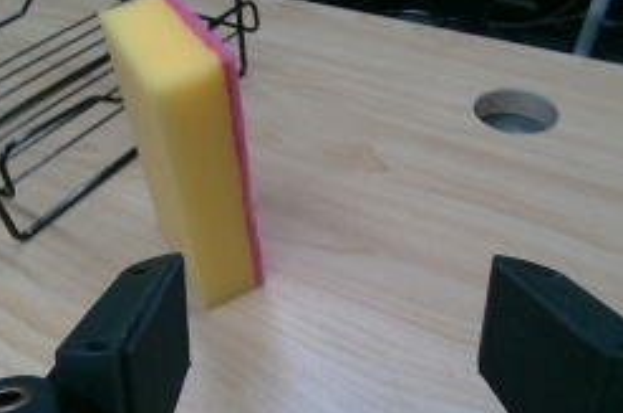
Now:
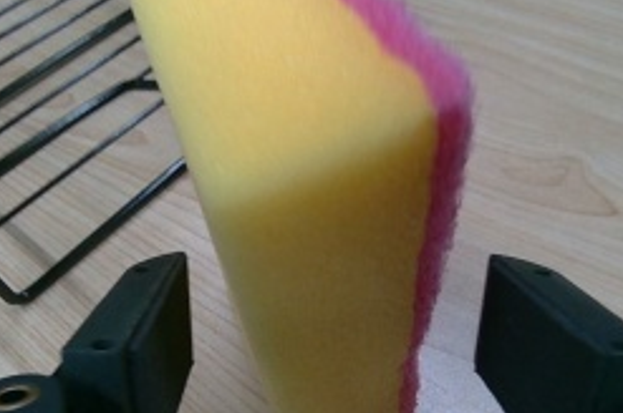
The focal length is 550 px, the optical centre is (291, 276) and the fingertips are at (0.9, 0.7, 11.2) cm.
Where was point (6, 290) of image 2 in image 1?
[13, 230]
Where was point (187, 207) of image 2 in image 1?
[131, 184]
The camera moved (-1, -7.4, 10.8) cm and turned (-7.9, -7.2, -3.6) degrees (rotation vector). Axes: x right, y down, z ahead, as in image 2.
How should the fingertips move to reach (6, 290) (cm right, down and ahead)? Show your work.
Same point in image 1: (13, 230)
Lens distortion: small
With the camera's turn undone = (13, 230) rotated by (7.9, 7.2, 3.6) degrees = (95, 142)
Parallax in y = 142 - 290 = -148 px
Pixels from centre = 142 - 276 = -134 px
Depth = (focal length * move down - pixels from centre * move ahead) / parallax = (550 * (-7.4) - (-134) * 10.8) / (-148) = (-4070 - (-1447.2)) / (-148) = -2622.8 / (-148) = 17.7 cm
Right of the camera = (x - centre x) * depth / focal length = (6 - 291) * 17.7 / 550 = -9.2 cm
Down from the camera = (y - centre y) * depth / focal length = (290 - 276) * 17.7 / 550 = 0.5 cm
From the fingertips = (right, down, depth) - fingertips = (-9.2, 0.5, 17.7) - (0.9, 0.7, 11.2) = (-10.1, -0.2, 6.5) cm
Would the fingertips close on that exact spot? no
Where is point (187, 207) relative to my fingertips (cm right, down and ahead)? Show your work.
Same point in image 1: (131, 184)
Lens distortion: small
With the camera's turn undone = (131, 184) rotated by (7.9, 7.2, 3.6) degrees = (208, 99)
Parallax in y = 99 - 207 = -108 px
Pixels from centre = 99 - 276 = -177 px
Depth = (focal length * move down - pixels from centre * move ahead) / parallax = (550 * (-7.4) - (-177) * 10.8) / (-108) = (-4070 - (-1911.6)) / (-108) = -2158.4 / (-108) = 20.0 cm
Right of the camera = (x - centre x) * depth / focal length = (187 - 291) * 20.0 / 550 = -3.8 cm
Down from the camera = (y - centre y) * depth / focal length = (207 - 276) * 20.0 / 550 = -2.5 cm
From the fingertips = (right, down, depth) - fingertips = (-3.8, -2.5, 20.0) - (0.9, 0.7, 11.2) = (-4.7, -3.2, 8.8) cm
Would the fingertips close on that exact spot? no
